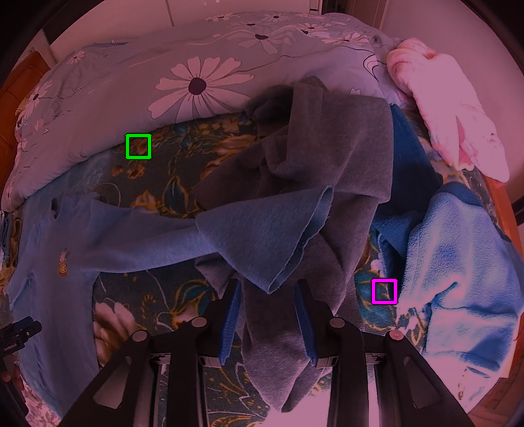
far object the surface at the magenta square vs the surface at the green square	the surface at the green square
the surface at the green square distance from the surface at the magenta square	18.2 inches
